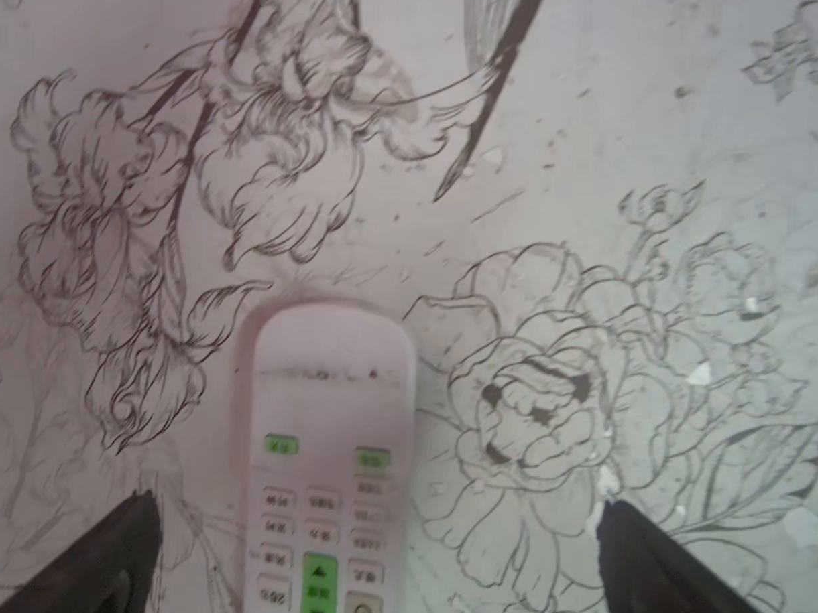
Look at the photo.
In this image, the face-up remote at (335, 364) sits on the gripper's left.
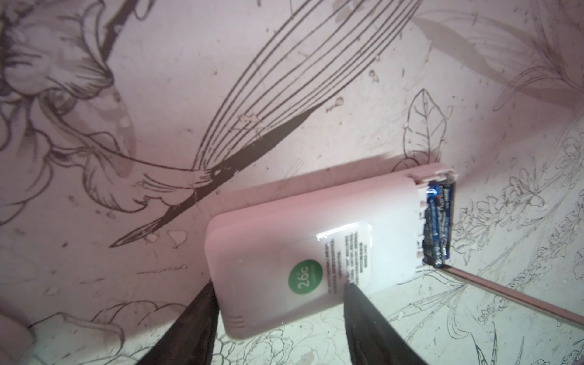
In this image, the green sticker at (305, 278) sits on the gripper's right.
